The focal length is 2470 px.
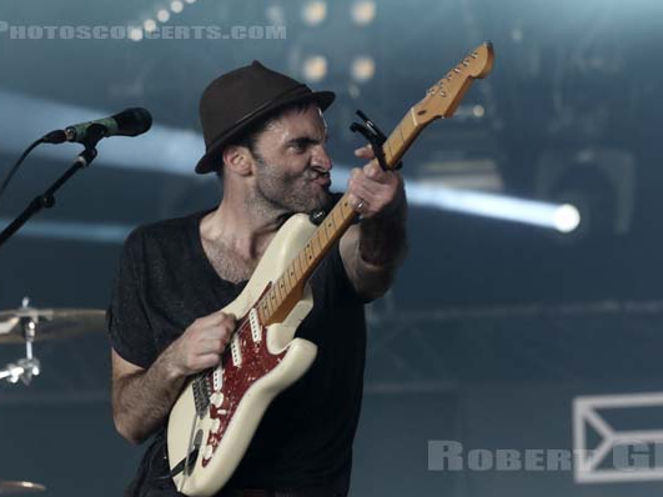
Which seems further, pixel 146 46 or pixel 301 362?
pixel 146 46

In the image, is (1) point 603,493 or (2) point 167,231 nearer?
(2) point 167,231

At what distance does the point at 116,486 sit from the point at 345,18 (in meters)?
2.68

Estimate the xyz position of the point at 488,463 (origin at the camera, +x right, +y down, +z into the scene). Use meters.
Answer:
(0.70, 0.96, 10.97)

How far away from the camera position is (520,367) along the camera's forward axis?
11.3m

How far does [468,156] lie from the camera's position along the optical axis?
1126 centimetres

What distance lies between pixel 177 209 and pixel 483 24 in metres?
1.81

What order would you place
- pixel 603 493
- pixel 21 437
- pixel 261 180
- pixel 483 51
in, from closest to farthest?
pixel 483 51, pixel 261 180, pixel 603 493, pixel 21 437

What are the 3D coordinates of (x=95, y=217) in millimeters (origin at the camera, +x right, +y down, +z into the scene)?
(-1188, -154, 12410)

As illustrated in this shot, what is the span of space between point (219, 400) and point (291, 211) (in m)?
0.48

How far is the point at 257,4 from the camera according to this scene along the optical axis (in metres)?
11.4

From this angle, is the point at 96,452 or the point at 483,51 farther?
the point at 96,452

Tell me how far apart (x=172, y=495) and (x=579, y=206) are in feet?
22.4

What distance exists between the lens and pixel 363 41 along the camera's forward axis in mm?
11406

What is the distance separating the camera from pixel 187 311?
4602 mm

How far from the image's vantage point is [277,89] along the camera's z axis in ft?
15.3

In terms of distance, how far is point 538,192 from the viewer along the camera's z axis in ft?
36.5

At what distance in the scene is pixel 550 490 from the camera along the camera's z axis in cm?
1078

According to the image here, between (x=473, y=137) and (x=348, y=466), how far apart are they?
269 inches

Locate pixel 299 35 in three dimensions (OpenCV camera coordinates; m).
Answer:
(-0.15, -0.99, 11.45)

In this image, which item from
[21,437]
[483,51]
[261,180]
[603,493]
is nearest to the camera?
[483,51]

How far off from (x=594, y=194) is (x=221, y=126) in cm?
640

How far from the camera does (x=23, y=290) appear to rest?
498 inches
